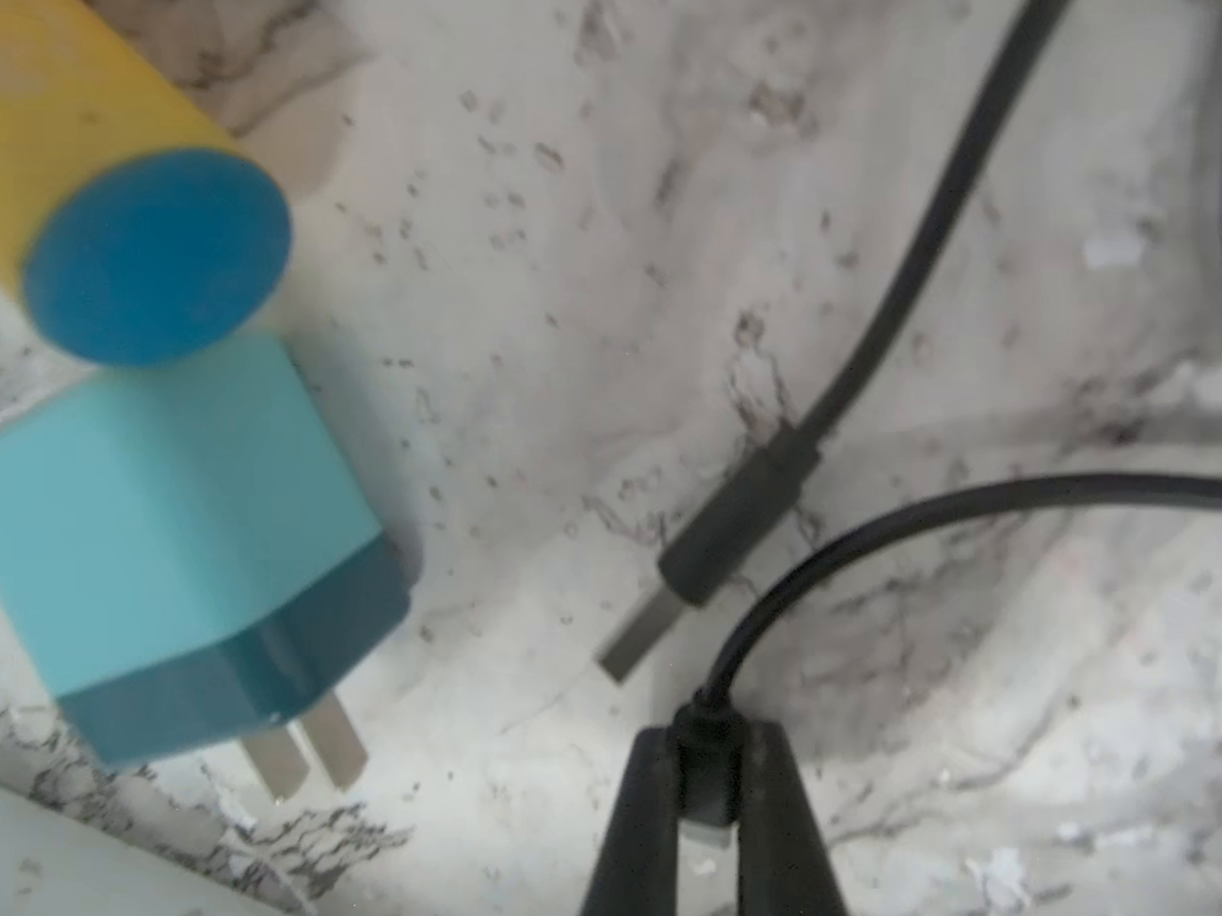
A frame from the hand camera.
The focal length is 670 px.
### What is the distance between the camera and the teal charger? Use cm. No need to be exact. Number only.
8

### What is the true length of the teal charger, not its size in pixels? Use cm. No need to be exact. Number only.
6

